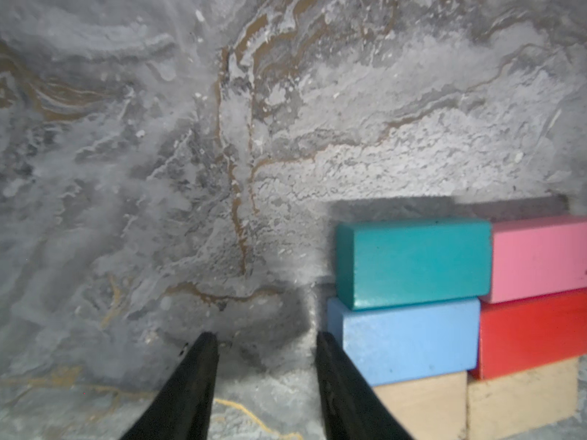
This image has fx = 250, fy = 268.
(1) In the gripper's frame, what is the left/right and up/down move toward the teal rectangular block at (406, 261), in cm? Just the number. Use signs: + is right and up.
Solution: (5.2, 2.9)
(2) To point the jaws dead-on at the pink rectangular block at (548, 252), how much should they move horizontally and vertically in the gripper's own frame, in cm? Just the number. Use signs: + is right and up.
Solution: (11.8, 2.6)
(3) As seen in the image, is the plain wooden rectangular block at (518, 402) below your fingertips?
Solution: yes
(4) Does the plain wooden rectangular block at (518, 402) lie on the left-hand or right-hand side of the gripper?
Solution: right
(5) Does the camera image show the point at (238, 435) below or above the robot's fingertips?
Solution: below
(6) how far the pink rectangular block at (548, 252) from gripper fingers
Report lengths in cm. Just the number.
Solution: 12.3
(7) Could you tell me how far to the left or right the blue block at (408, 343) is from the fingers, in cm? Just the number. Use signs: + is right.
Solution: 5.5
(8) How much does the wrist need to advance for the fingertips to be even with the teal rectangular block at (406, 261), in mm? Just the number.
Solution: 12
